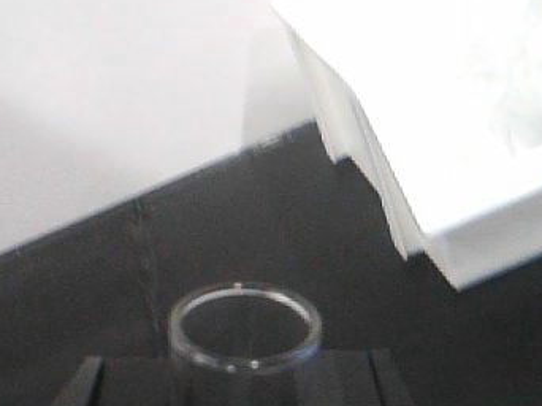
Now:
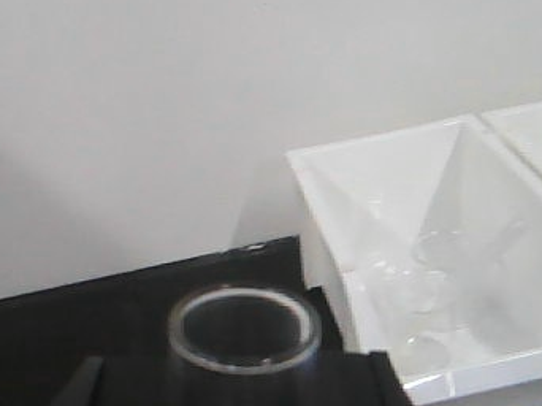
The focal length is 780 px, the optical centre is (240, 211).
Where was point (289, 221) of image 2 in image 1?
[300, 102]
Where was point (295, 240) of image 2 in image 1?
[312, 123]
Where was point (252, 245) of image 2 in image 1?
[266, 138]
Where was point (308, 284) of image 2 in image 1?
[334, 159]
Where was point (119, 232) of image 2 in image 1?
[115, 151]
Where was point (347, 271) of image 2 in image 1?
[356, 79]
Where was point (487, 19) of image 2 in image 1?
out of view
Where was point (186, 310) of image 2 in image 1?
on the gripper
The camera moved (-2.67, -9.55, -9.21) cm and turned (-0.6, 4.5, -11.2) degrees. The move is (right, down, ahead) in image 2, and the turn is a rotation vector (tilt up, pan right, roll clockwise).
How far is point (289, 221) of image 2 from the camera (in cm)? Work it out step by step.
In image 1: (300, 102)
Lens distortion: small
Without the rotation = (300, 102) rotated by (0.6, -4.5, 11.2) degrees = (260, 102)
Disparity in y = 102 - 221 = -119 px
Pixels from centre = 102 - 211 = -109 px
Depth = (focal length * move down - pixels from centre * move ahead) / disparity = (780 * (-9.55) - (-109) * (-9.21)) / (-119) = (-7449 - 1003.89) / (-119) = -8452.89 / (-119) = 71.0 cm
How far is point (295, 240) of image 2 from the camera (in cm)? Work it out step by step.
In image 1: (312, 123)
Lens distortion: small
Without the rotation = (312, 123) rotated by (0.6, -4.5, 11.2) degrees = (267, 125)
Disparity in y = 125 - 240 = -115 px
Pixels from centre = 125 - 211 = -86 px
Depth = (focal length * move down - pixels from centre * move ahead) / disparity = (780 * (-9.55) - (-86) * (-9.21)) / (-115) = (-7449 - 792.06) / (-115) = -8241.06 / (-115) = 71.7 cm
